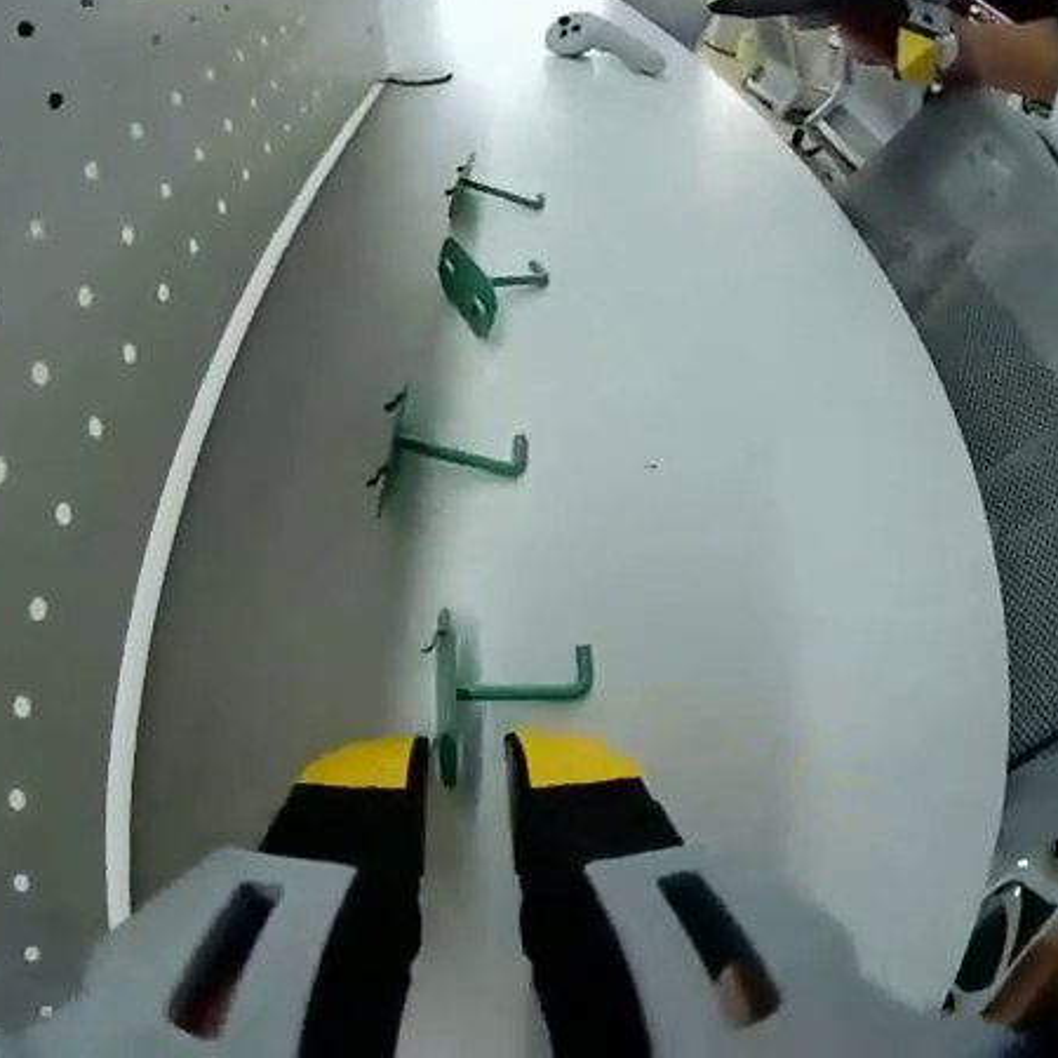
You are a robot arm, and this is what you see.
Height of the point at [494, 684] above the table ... 0 cm
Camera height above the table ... 14 cm
